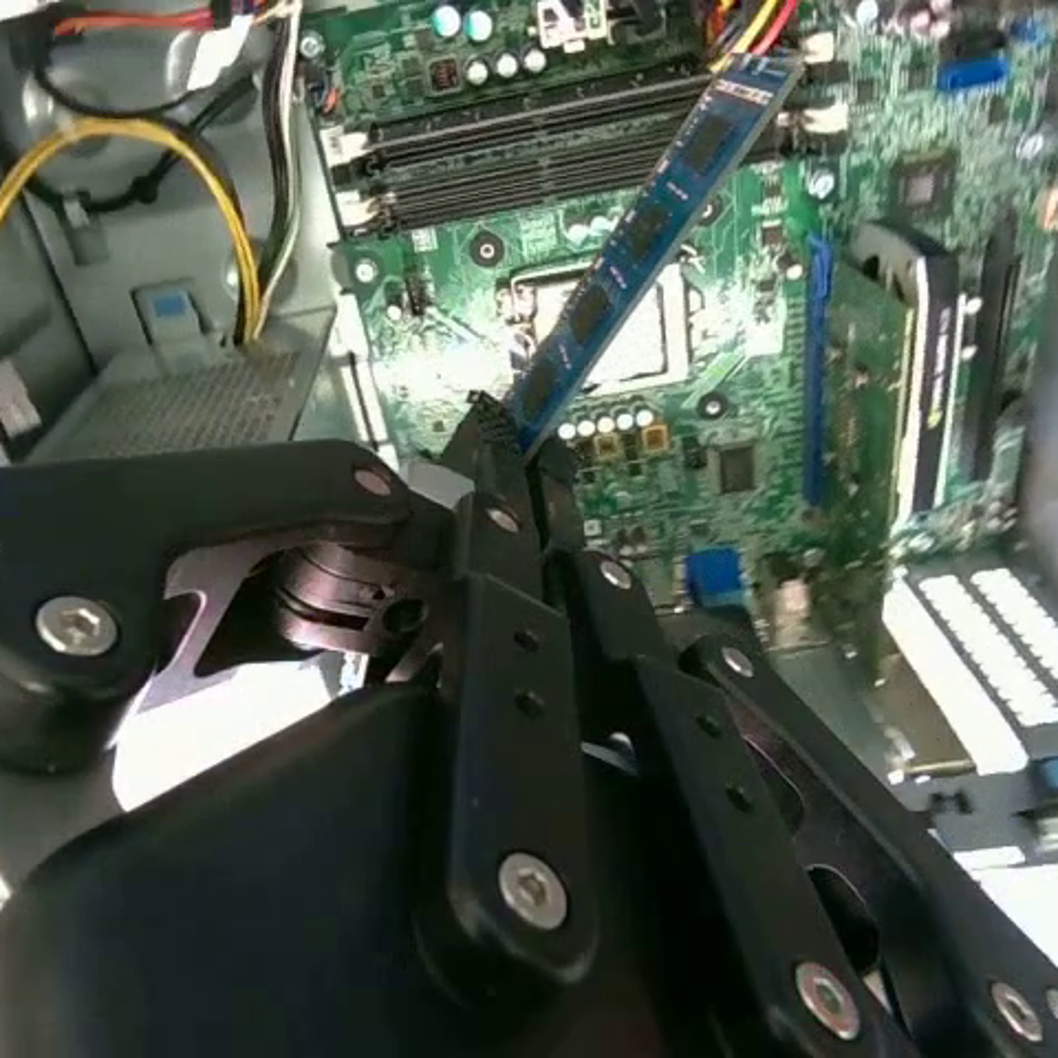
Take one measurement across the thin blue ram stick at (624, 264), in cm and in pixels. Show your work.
Real size ≈ 7.2 cm
Edges: (516, 419), (771, 58)
Size in pixels = √((771 − 516)² + (419 − 58)²) = 442 px
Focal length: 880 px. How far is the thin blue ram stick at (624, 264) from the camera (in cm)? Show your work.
Depth = focal length × real size ÷ size in pixels = 880 × 7.2 ÷ 442 = 14.3 cm
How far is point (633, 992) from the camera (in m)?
0.067
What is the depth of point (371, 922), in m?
0.063
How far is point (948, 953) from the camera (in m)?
0.081
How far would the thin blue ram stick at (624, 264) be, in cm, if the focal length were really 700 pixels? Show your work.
Depth = focal length × real size ÷ size in pixels = 700 × 7.2 ÷ 442 = 11.4 cm
